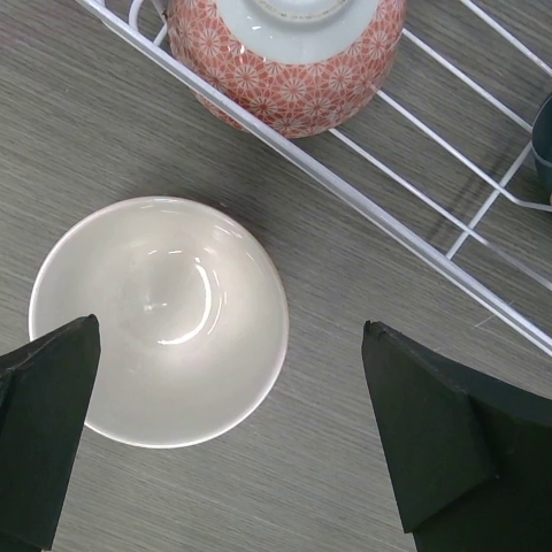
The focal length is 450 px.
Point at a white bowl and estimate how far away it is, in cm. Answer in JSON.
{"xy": [183, 290], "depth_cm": 25.6}
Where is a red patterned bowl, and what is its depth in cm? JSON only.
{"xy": [300, 62], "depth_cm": 18.4}
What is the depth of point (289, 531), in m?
0.292
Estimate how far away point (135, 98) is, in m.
0.245
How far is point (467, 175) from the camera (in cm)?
25.7
